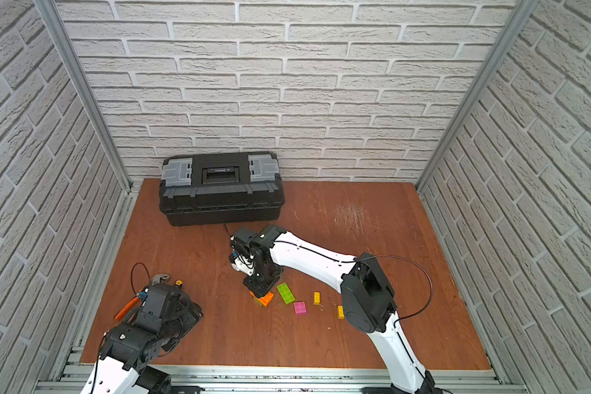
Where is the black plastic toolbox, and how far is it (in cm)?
(217, 189), 97.9 cm
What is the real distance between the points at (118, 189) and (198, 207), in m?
0.43
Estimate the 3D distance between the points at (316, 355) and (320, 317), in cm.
10.8
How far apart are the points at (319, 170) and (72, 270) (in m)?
0.92
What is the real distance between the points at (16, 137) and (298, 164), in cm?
86.1
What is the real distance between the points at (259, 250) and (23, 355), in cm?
61.8
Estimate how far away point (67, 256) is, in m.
0.89
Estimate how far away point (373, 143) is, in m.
1.12
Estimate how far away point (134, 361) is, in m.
0.51
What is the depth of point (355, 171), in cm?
122.4
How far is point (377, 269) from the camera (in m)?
0.57
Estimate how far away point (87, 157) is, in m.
0.99
